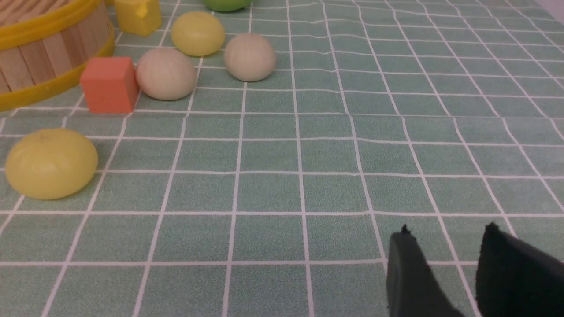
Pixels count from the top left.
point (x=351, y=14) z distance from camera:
52.8 cm
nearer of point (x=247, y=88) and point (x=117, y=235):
Point (x=117, y=235)
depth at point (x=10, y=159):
26.3 cm
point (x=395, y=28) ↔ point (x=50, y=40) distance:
37.9 cm
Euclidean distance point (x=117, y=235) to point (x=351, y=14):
41.1 cm
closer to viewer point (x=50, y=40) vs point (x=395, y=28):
Point (x=50, y=40)
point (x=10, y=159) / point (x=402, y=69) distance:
36.4 cm
